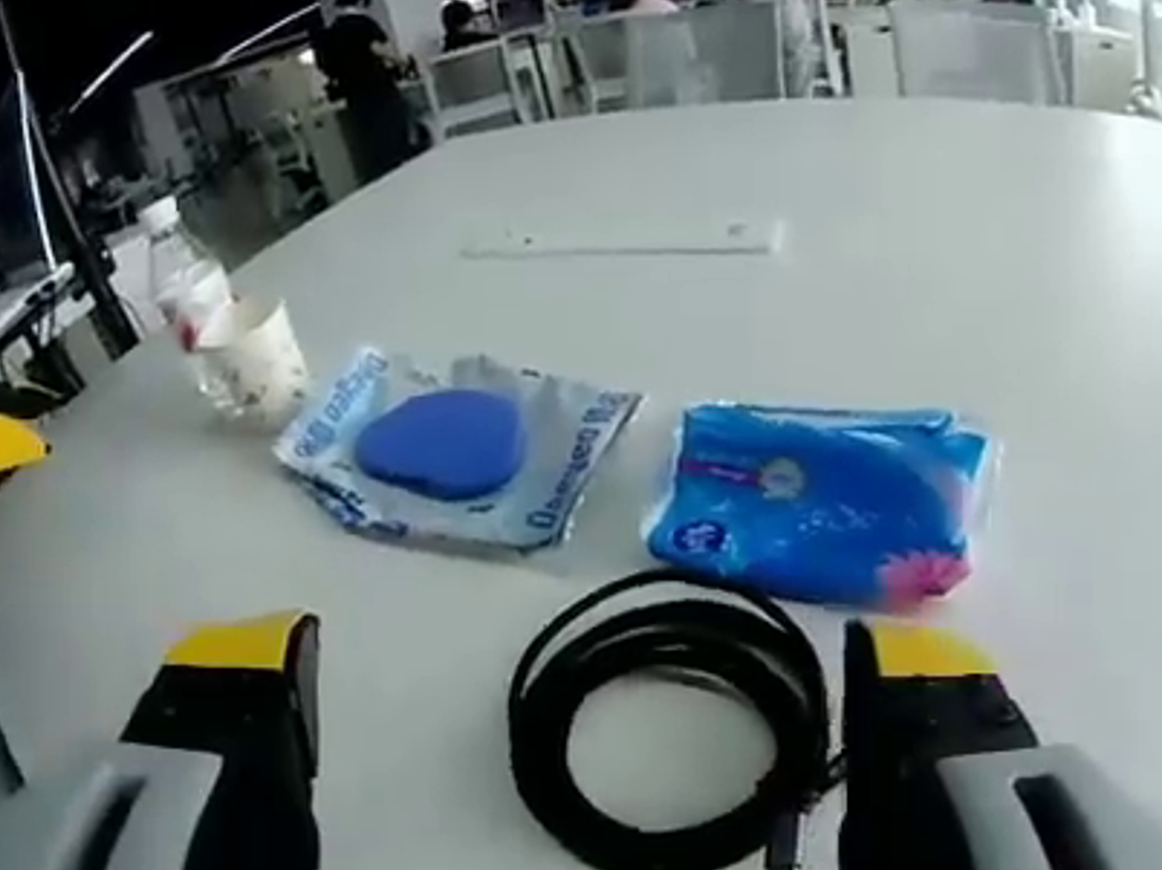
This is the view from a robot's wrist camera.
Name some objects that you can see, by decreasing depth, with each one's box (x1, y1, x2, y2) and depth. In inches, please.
white ruler: [460, 217, 786, 260], 21.0 in
clear plastic bottle: [139, 197, 234, 410], 14.6 in
paper cup: [194, 298, 306, 431], 13.8 in
blue oval object: [353, 390, 526, 500], 12.8 in
white blue plastic packet: [275, 347, 642, 552], 12.2 in
blue tissue pack: [647, 405, 994, 607], 9.1 in

